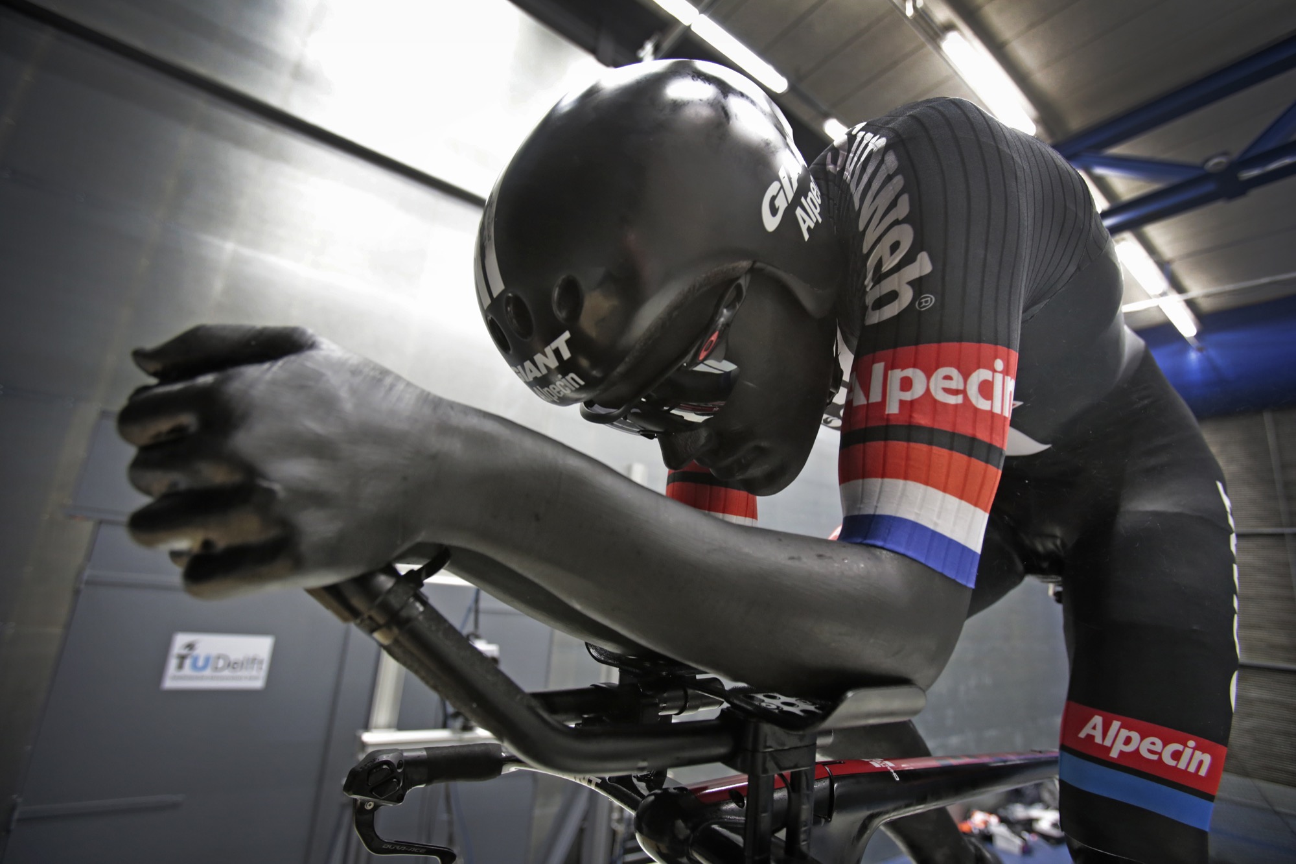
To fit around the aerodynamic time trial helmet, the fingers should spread 23.9 cm.
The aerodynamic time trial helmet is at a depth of 47.2 cm.
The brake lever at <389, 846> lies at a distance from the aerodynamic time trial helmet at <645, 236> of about 44.3 cm.
